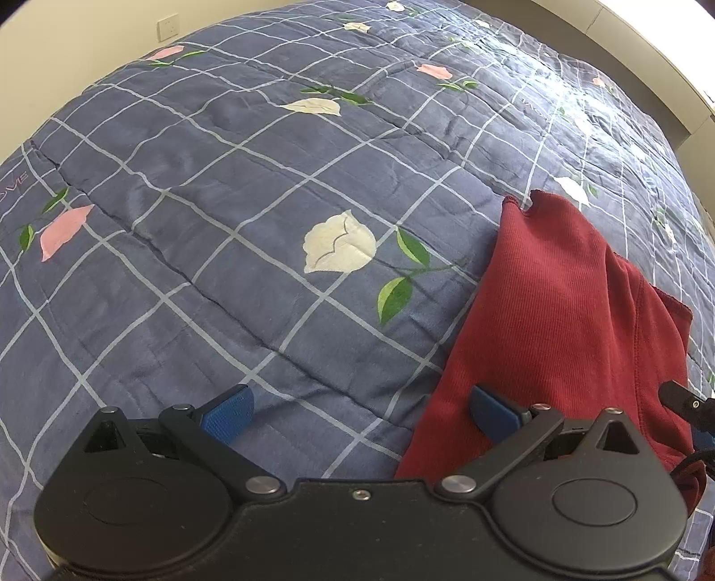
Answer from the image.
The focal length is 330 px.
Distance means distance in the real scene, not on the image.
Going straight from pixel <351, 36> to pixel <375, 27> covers 8.2 centimeters.
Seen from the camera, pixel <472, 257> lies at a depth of 22.4 centimeters.
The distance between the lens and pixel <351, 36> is 35.1 centimeters.
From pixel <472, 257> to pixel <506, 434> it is 14.3 centimeters.
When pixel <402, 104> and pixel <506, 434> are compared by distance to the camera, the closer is pixel <506, 434>.
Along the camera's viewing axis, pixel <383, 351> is 18.4 centimeters out.
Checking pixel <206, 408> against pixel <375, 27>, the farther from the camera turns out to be pixel <375, 27>.
